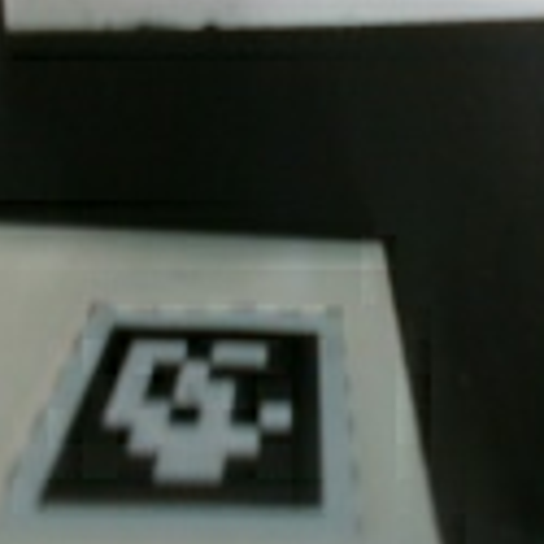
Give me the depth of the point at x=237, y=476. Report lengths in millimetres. 52 mm or so.
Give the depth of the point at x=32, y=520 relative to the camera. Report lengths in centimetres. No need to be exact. 5 cm, roughly.
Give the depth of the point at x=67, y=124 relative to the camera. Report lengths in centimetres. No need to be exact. That's 8 cm.
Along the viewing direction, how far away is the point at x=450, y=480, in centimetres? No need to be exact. Its depth is about 9 cm.
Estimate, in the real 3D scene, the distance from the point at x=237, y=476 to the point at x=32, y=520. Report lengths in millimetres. It comes to 14 mm.
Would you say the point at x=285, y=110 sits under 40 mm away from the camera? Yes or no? no
